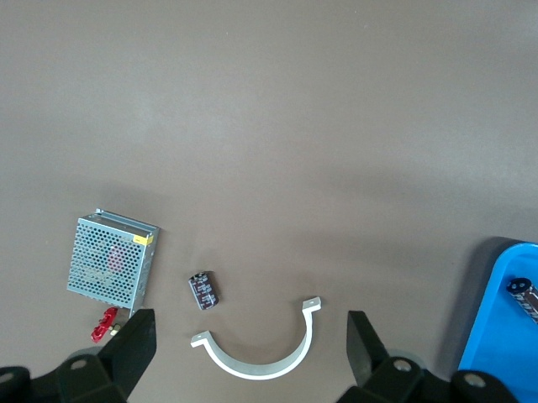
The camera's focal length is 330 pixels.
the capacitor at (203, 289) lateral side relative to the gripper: left
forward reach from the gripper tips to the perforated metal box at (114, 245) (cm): 27.6
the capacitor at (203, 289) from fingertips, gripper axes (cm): 8.6 to the left, 8.1 down and 28.5 forward
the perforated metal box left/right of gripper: left
